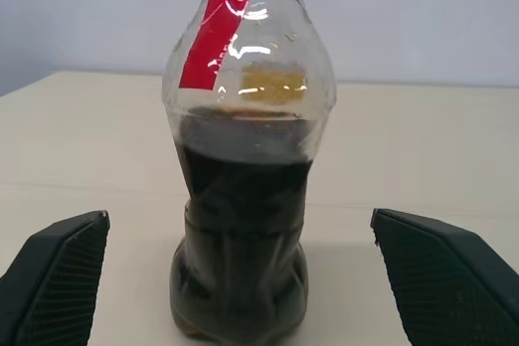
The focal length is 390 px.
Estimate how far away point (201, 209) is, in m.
0.14
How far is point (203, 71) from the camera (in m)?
0.12
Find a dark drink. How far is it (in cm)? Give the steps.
Location: (261, 302)
Endpoints: (186, 236), (298, 240)
Apparent size = sqrt((298 - 186)^2 + (240 - 236)^2) = 112 px
Actual size: about 4.2 cm
Distance from the camera = focal length * actual size / apparent size = 390 * 4.2 / 112 = 14.6 cm
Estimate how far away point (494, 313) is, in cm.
6.1
